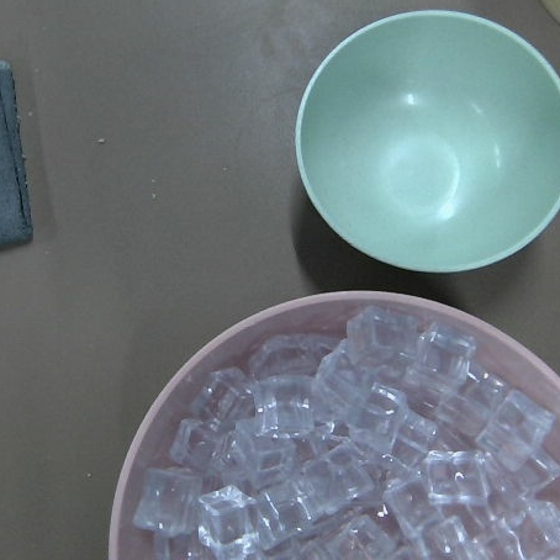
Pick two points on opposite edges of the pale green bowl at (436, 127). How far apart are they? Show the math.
Real span ≈ 13.2 cm
Opposite edges: (437, 11), (437, 270)
Span in pixels = 270 − 11 = 259 px
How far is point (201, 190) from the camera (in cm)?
34.4
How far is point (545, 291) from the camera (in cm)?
31.7
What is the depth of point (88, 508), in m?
0.320
